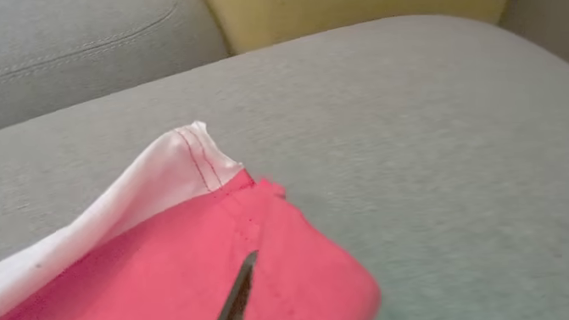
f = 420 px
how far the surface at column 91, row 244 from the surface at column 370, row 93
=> 17.1 centimetres
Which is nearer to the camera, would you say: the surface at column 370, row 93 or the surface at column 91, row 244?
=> The surface at column 91, row 244
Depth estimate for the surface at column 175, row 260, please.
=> 14.2 centimetres
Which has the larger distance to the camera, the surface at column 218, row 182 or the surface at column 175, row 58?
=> The surface at column 175, row 58
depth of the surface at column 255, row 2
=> 40.1 centimetres
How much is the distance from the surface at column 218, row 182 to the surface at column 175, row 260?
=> 3.5 centimetres
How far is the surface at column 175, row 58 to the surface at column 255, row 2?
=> 9.0 centimetres
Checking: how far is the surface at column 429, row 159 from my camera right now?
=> 20.4 centimetres
